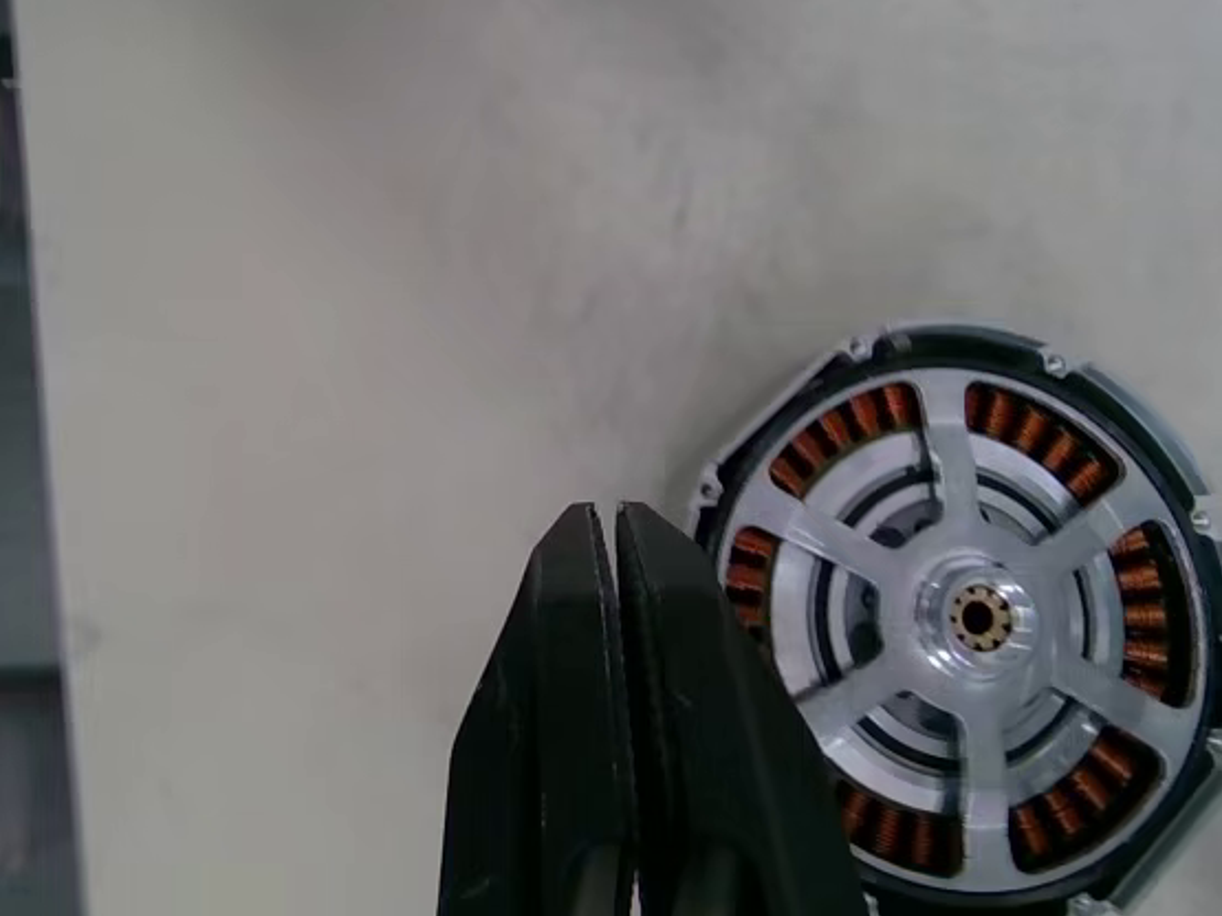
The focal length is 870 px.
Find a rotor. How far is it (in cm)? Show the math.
Position in the image: (974, 624)
Edges: (866, 340), (1125, 868)
Apparent size = sqrt((1125 - 866)^2 + (868 - 340)^2) = 588 px
Actual size: about 7.9 cm
Distance = focal length * actual size / apparent size = 870 * 7.9 / 588 = 11.7 cm
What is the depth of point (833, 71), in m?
0.178
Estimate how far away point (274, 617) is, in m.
0.149
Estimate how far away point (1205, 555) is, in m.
0.124
